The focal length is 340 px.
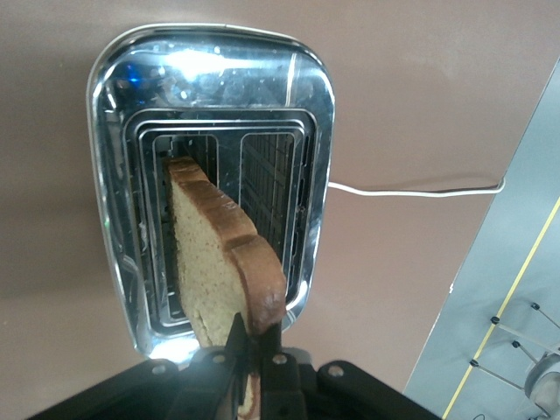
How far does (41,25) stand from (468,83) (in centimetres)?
53.6

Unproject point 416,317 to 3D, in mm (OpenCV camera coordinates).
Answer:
(297, 233, 743)

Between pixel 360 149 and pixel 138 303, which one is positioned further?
pixel 360 149

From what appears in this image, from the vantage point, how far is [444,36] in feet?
1.492

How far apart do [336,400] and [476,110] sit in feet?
1.870

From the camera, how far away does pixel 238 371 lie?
0.122 meters

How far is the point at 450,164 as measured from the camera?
1.870 feet

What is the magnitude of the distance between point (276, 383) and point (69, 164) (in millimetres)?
339

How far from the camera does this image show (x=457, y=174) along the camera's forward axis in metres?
0.587

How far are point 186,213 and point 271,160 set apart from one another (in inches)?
3.92

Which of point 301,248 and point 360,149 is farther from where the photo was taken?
point 360,149

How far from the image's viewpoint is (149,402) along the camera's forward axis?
101 mm

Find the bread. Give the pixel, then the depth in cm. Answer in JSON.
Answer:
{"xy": [213, 253], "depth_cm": 16.3}

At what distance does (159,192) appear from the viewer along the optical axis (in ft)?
0.694

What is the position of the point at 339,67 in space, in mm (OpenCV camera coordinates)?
(70, -177, 416)

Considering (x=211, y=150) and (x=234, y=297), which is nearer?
(x=234, y=297)

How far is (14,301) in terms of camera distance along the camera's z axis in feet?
1.250

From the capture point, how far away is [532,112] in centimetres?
59.1

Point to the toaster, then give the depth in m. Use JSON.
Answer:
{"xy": [210, 79], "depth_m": 0.190}
